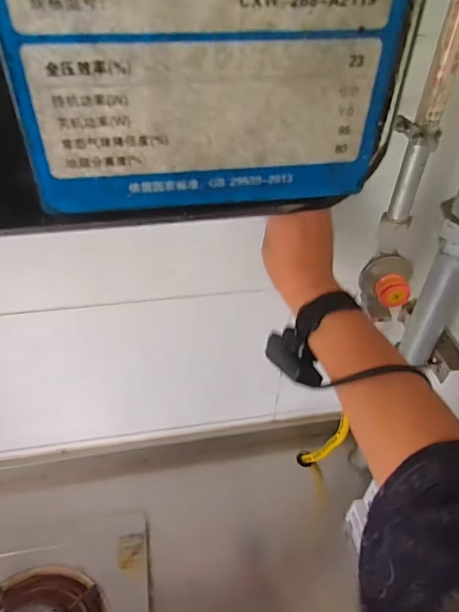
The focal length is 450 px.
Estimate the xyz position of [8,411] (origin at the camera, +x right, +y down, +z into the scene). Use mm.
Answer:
(-372, 177, 751)

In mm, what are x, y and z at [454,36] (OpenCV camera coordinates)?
(180, -215, 356)

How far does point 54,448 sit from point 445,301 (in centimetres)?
67.0

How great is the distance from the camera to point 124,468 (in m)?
0.806

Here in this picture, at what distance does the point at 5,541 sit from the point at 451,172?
0.887 meters

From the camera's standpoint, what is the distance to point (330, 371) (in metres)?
0.413

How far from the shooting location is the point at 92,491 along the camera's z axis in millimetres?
799

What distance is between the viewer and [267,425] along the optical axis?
834 mm

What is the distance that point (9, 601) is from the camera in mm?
640

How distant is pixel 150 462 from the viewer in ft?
2.661

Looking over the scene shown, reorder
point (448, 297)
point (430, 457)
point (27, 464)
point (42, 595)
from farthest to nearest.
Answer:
point (27, 464), point (42, 595), point (448, 297), point (430, 457)

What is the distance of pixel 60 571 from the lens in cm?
66.3

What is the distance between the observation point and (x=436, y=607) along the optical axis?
0.250m

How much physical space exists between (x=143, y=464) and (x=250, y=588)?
1.225 ft

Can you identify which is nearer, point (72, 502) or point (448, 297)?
point (448, 297)

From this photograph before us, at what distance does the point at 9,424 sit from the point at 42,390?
0.077 meters

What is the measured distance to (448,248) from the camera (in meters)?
0.505

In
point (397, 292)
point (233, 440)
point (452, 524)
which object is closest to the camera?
point (452, 524)

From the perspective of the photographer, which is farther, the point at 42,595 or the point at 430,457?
the point at 42,595

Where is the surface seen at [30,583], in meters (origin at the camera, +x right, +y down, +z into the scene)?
(-0.296, 0.412, 0.661)

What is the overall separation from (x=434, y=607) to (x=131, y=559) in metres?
0.559

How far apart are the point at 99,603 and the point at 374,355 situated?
54.9 cm

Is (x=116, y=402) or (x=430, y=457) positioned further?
(x=116, y=402)
